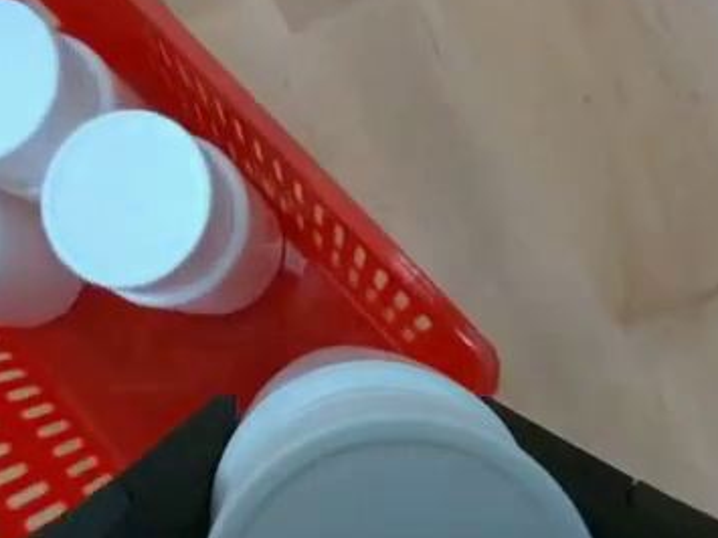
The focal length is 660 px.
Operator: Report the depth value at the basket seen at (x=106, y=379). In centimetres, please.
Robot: 19.2 cm
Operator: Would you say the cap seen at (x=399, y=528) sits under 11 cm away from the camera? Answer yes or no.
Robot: yes
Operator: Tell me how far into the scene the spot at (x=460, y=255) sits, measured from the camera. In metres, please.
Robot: 0.200 m
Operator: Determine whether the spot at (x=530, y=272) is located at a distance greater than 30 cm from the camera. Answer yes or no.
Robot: no
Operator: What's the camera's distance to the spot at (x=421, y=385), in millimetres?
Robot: 68 mm
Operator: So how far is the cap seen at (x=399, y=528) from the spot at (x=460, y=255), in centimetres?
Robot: 14.8 cm
